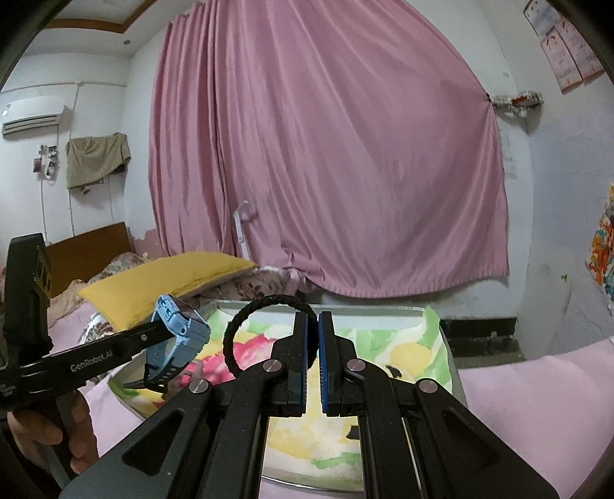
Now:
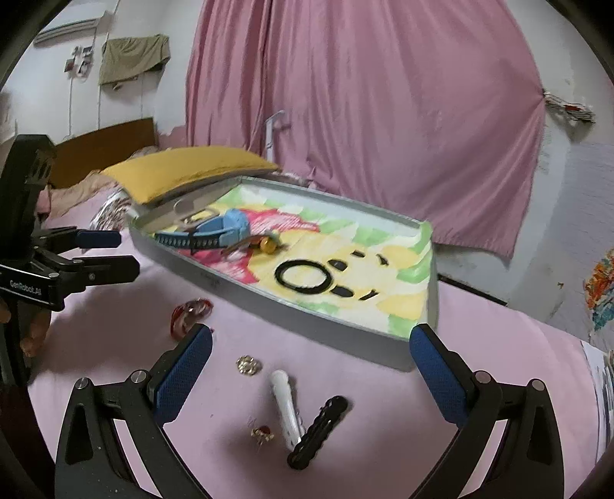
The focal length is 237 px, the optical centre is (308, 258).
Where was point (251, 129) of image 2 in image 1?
[220, 225]
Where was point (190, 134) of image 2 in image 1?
[162, 237]
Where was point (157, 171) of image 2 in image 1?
[132, 292]
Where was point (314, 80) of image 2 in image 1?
[271, 162]
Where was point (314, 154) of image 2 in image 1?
[287, 239]
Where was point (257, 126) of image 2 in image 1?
[226, 221]
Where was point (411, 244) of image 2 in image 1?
[418, 337]
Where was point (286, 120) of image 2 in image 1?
[252, 209]
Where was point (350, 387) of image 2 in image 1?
out of view
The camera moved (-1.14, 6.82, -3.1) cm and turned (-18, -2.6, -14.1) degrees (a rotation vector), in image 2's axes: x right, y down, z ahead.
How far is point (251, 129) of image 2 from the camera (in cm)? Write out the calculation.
In image 1: (220, 225)
Lens distortion: too large to triangulate
Estimated depth ~ 140.9 cm
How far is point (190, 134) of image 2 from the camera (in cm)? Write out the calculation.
In image 1: (162, 237)
Lens distortion: too large to triangulate
Estimated depth ~ 167.4 cm
